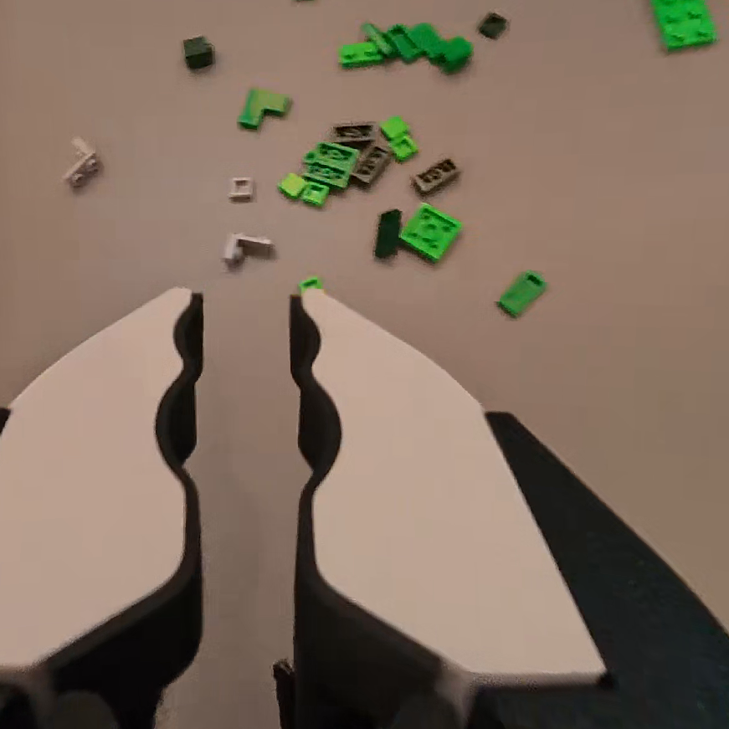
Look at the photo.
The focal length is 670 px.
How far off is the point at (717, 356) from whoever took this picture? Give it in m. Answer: The point at (717, 356) is at a depth of 0.240 m.
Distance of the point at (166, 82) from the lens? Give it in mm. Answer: The point at (166, 82) sits 259 mm from the camera.
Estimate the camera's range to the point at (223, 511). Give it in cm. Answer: Along the camera's viewing axis, the point at (223, 511) is 22.1 cm out.
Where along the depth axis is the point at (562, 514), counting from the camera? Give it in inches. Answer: The point at (562, 514) sits 3.4 in from the camera.
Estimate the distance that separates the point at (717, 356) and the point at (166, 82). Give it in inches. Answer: The point at (717, 356) and the point at (166, 82) are 8.7 in apart.
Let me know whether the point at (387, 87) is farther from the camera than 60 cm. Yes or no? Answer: no
